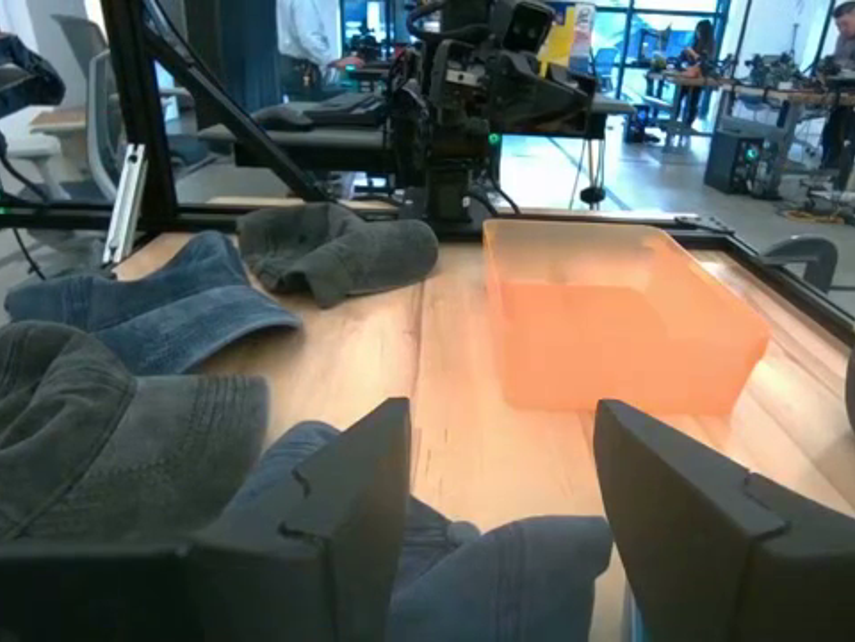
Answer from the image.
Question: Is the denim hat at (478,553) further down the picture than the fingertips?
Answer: yes

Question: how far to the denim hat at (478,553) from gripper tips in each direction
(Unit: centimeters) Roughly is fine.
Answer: left 0 cm, down 10 cm, forward 8 cm

